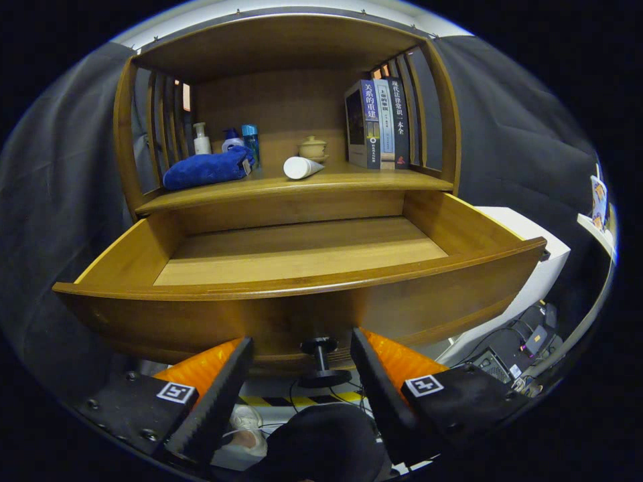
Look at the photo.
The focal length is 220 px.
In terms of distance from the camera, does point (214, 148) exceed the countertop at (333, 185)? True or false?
true
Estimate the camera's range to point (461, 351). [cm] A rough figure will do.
Estimated at 46 cm.
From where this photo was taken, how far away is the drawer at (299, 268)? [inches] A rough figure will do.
It's about 12 in away.
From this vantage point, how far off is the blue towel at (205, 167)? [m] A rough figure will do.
The depth is 0.35 m.
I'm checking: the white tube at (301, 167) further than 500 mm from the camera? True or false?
false
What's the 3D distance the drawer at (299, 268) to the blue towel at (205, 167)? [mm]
The distance is about 281 mm.
